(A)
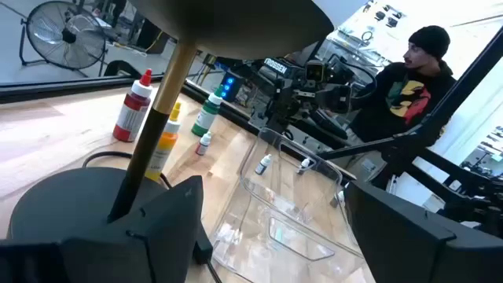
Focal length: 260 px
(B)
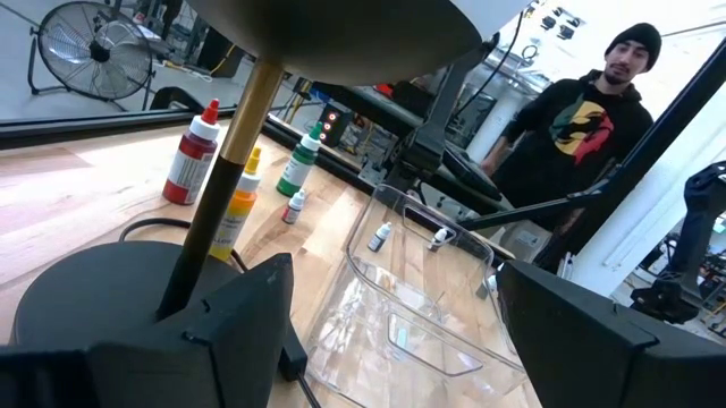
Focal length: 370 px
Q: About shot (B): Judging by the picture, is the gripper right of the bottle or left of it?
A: right
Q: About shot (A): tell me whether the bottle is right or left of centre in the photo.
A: left
